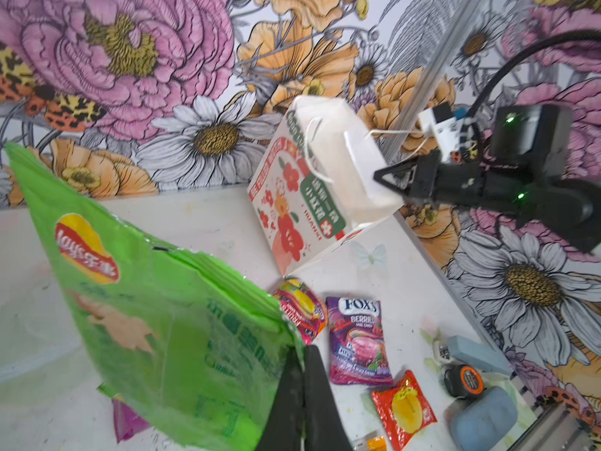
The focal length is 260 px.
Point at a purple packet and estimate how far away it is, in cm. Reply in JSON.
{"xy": [360, 365], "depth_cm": 46.9}
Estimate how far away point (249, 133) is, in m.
0.634
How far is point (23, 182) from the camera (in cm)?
11.9
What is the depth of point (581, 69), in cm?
47.3
